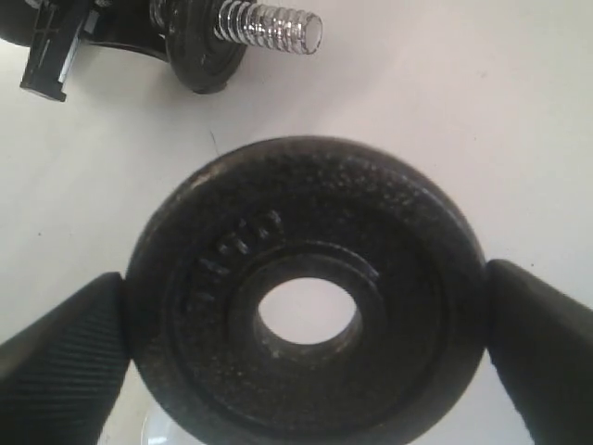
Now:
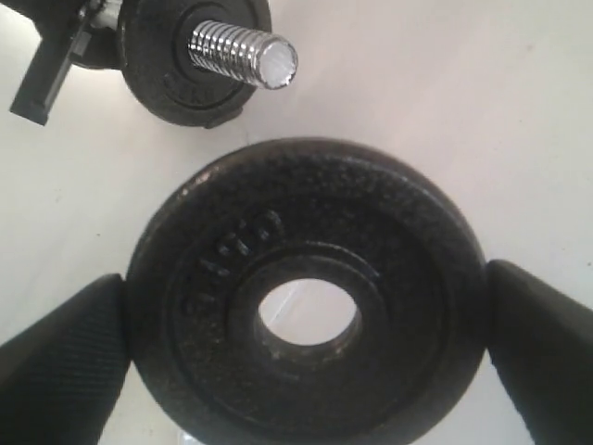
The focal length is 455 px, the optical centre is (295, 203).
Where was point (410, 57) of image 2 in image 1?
[366, 76]
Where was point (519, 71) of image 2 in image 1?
[461, 99]
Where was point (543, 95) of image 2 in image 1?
[481, 121]
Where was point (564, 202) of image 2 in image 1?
[499, 216]
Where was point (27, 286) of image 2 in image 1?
out of view
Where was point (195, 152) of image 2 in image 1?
[149, 154]
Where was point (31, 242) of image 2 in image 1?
out of view
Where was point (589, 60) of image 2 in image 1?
[520, 94]
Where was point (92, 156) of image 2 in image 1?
[26, 151]
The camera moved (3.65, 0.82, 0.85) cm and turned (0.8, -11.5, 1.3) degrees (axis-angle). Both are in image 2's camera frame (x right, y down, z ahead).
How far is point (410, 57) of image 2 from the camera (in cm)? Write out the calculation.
In image 1: (366, 76)
Lens distortion: small
Without the rotation = (366, 76) rotated by (-0.8, 11.5, -1.3) degrees = (460, 74)
Parallax in x = 460 - 410 = 50 px
Pixels from centre = 460 - 295 = 165 px
Depth = (focal length * move right - pixels from centre * move ahead) / parallax = (455 * 3.65 - 165 * 0.85) / 50 = (1660.75 - 140.25) / 50 = 1520.5 / 50 = 30.4 cm
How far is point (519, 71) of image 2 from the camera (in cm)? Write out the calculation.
In image 1: (461, 99)
Lens distortion: small
Without the rotation = (461, 99) rotated by (-0.8, 11.5, -1.3) degrees = (571, 90)
Parallax in x = 571 - 519 = 52 px
Pixels from centre = 571 - 295 = 276 px
Depth = (focal length * move right - pixels from centre * move ahead) / parallax = (455 * 3.65 - 276 * 0.85) / 52 = (1660.75 - 234.6) / 52 = 1426.15 / 52 = 27.4 cm
